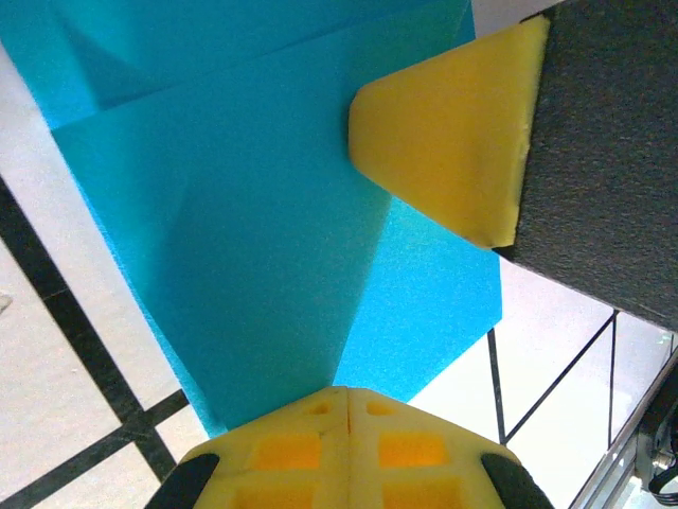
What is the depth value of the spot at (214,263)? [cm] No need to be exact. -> Around 8 cm.
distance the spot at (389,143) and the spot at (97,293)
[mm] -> That's roughly 56 mm.
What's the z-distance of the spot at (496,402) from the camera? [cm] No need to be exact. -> Estimated at 15 cm.
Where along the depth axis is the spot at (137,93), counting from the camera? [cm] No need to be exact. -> I'd say 6 cm.
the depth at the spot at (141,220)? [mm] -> 67 mm or so.
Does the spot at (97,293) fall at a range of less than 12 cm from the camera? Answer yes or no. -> Yes.
